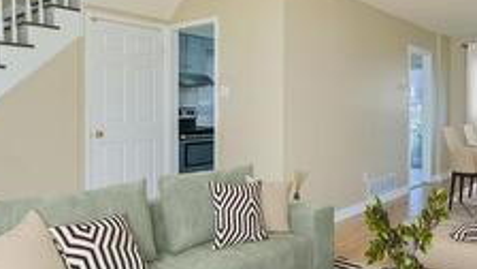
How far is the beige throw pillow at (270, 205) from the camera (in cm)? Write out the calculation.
Opposite edges: (271, 179), (271, 233)
Real span ~ 35.5 cm
Span in pixels = 233 - 179 = 54 px
Focal length ~ 450 px
Distance = focal length * real span / span in pixels = 450 * 35.5 / 54 = 295.8 cm
